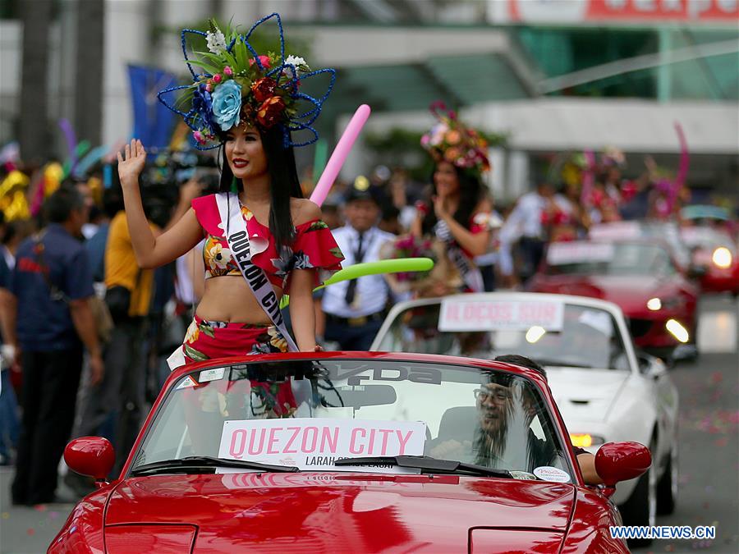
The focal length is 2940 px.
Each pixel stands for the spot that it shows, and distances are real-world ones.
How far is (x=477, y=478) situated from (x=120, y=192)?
31.8 feet

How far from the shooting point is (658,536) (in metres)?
15.3

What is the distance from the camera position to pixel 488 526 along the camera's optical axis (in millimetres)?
8523

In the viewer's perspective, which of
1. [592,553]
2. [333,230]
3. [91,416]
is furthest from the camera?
[333,230]

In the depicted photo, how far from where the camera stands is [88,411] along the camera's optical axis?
63.1 ft

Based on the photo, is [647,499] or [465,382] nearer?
[465,382]

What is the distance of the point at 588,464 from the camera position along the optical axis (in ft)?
40.3

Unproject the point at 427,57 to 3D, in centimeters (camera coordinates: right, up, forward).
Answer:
(101, 383, 5134)

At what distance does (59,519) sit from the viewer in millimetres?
17187

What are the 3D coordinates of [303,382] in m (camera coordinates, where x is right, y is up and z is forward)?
(-0.23, -0.37, 10.31)

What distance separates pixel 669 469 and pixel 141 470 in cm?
771

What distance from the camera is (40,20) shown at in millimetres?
32750

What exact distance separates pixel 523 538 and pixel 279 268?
3848 mm

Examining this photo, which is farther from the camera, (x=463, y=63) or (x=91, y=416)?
(x=463, y=63)

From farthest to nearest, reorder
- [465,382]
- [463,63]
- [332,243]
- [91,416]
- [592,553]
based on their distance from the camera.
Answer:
[463,63], [91,416], [332,243], [465,382], [592,553]

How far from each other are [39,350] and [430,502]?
959 cm

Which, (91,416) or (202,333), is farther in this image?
(91,416)

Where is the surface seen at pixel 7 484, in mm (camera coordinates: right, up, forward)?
(-2455, -1410, 19937)

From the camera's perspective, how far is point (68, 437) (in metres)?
18.7

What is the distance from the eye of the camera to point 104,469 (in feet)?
33.7

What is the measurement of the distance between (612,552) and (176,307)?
497 inches

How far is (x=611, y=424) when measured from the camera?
1531cm

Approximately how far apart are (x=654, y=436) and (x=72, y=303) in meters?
3.77
